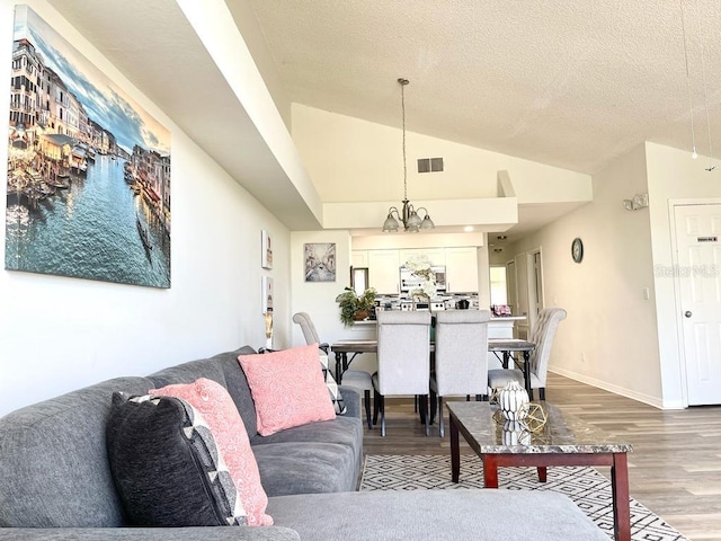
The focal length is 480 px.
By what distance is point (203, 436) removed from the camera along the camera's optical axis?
1040 millimetres

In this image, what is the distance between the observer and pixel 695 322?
474cm

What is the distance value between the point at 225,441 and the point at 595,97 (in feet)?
14.0

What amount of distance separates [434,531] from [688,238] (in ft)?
16.0

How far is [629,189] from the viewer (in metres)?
5.19

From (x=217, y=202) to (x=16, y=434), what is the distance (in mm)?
2496

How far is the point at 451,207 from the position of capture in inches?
228

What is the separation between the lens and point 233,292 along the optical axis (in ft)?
12.0

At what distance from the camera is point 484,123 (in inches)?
207

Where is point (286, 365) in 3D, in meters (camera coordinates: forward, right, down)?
(2.57, -0.40, 0.51)

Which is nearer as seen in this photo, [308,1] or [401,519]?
[401,519]

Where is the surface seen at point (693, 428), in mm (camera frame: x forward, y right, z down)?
(3883, 2710, 1288)

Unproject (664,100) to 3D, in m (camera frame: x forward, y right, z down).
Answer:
(4.02, 2.56, -1.43)

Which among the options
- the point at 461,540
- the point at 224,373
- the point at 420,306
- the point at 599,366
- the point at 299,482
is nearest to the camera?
the point at 461,540

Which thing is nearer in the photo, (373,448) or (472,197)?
(373,448)

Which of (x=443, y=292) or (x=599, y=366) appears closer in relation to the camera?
(x=599, y=366)

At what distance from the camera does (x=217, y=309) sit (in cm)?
328

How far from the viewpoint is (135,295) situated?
211 cm

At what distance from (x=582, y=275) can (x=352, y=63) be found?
162 inches

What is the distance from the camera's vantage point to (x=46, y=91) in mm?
1521

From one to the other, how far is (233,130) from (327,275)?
3516 millimetres

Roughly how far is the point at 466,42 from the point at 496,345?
2543 mm

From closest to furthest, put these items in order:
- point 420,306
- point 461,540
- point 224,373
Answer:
point 461,540
point 224,373
point 420,306
